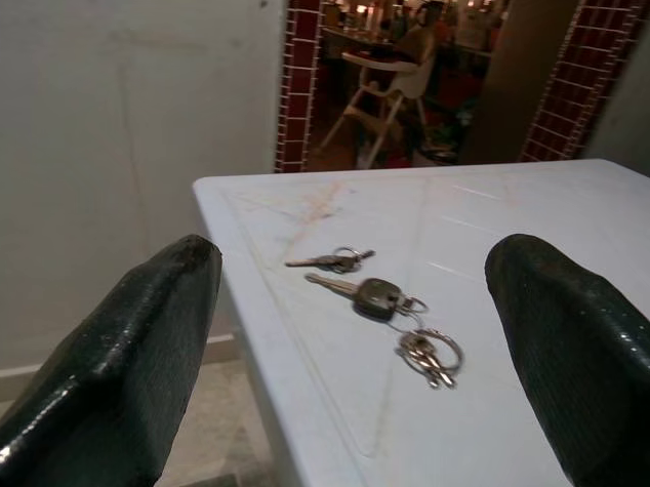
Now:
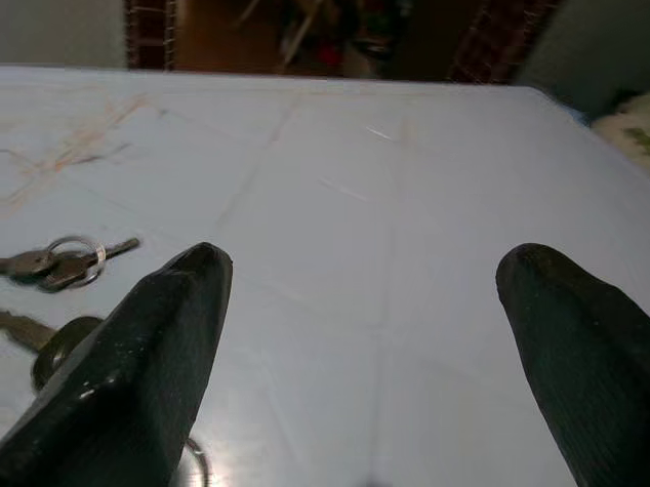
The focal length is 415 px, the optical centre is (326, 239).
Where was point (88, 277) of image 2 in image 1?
[354, 267]
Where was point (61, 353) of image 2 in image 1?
[368, 293]
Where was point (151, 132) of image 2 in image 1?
[350, 201]
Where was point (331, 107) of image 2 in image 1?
[451, 182]
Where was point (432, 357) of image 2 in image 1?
hidden
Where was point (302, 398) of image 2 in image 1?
[499, 324]
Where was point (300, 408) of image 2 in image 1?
[500, 329]
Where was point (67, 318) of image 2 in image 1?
[356, 284]
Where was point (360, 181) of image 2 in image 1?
[489, 223]
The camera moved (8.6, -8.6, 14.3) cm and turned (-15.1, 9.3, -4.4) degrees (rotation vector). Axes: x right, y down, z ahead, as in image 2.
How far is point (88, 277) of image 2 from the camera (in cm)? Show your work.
Same point in image 1: (354, 267)
Lens distortion: small
Corrected for the turn = (354, 267) rotated by (15.1, -9.3, 4.4) degrees = (288, 156)
Parallax in x = 288 - 88 = 200 px
Pixels from centre = 288 - 326 = -38 px
Depth = (focal length * move right - pixels from centre * move ahead) / parallax = (415 * 8.6 - (-38) * 14.3) / 200 = (3569 - (-543.4)) / 200 = 4112.4 / 200 = 20.6 cm
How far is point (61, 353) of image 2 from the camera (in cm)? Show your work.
Same point in image 1: (368, 293)
Lens distortion: small
Corrected for the turn = (368, 293) rotated by (15.1, -9.3, 4.4) degrees = (300, 183)
Parallax in x = 300 - 61 = 239 px
Pixels from centre = 300 - 326 = -26 px
Depth = (focal length * move right - pixels from centre * move ahead) / parallax = (415 * 8.6 - (-26) * 14.3) / 239 = (3569 - (-371.8)) / 239 = 3940.8 / 239 = 16.5 cm
